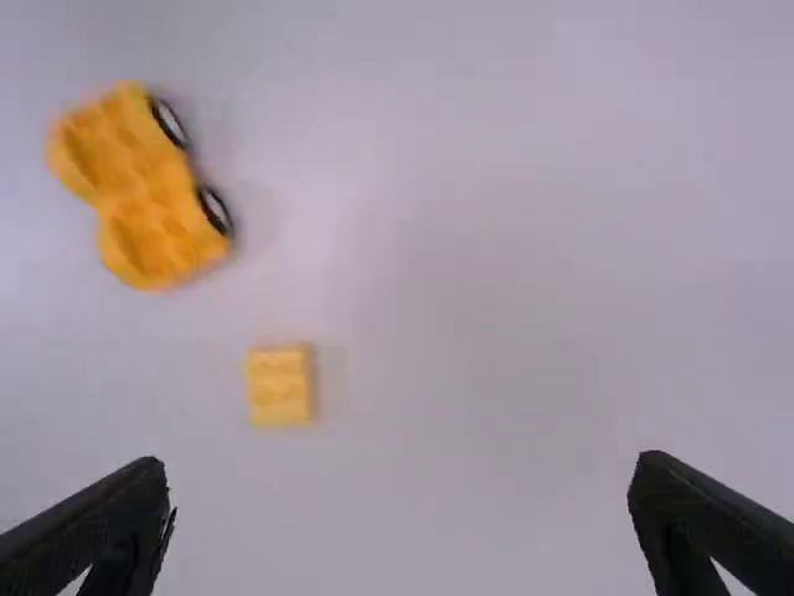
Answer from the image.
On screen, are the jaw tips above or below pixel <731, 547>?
above
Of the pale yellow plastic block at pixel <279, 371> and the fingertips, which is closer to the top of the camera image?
the pale yellow plastic block at pixel <279, 371>
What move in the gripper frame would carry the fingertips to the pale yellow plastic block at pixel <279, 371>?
left by 64 mm; down by 72 mm; forward by 146 mm
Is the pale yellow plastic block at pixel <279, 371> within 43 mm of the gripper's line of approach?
no
